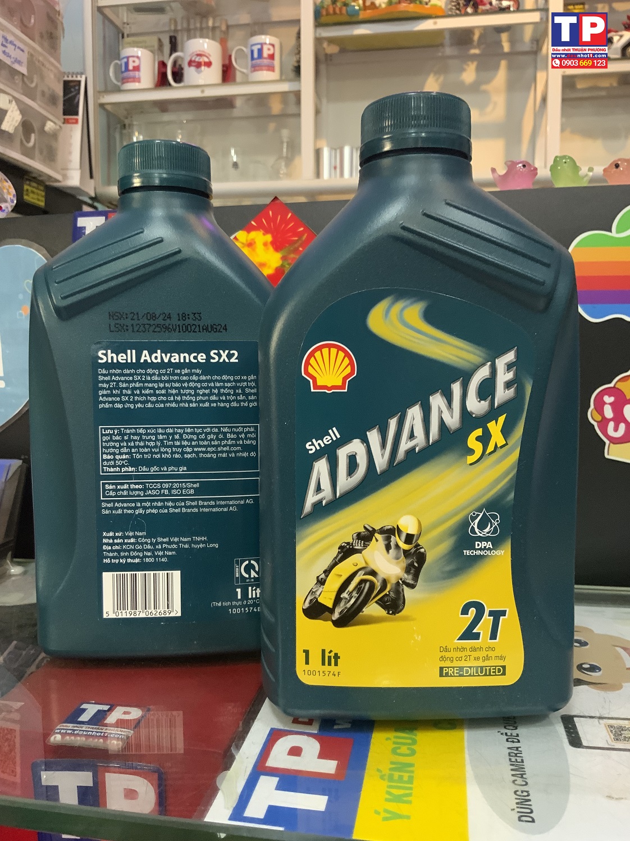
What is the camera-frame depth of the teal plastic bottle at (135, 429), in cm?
31.5
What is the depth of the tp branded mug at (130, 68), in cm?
172.6
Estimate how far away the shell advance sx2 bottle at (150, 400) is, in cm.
31.5
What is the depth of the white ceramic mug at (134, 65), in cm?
172.6
